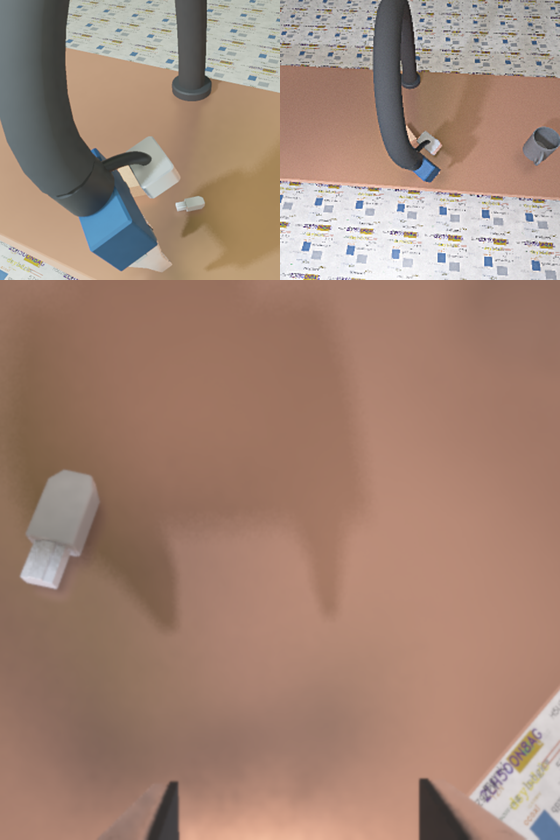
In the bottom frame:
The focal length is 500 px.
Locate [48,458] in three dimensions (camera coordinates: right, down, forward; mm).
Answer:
(-97, -42, 207)

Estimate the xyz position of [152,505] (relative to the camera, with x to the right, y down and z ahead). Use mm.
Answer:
(-53, -22, 206)

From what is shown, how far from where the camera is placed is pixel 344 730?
183 millimetres

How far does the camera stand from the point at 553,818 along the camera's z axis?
3.102 ft

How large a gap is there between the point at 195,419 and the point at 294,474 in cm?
5.1

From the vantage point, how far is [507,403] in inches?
9.79

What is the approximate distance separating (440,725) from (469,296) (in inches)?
8.85

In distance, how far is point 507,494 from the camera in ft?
0.75

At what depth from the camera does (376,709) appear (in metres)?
0.19

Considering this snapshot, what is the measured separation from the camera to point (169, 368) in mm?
232

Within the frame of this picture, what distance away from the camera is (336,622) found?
19.7cm

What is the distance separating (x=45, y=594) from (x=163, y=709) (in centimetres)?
6.3

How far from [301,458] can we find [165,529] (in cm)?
6.8

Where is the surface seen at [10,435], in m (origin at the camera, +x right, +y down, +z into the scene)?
(-0.114, -0.053, 0.209)

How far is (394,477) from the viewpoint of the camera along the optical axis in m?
0.23

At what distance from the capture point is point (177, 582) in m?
0.20
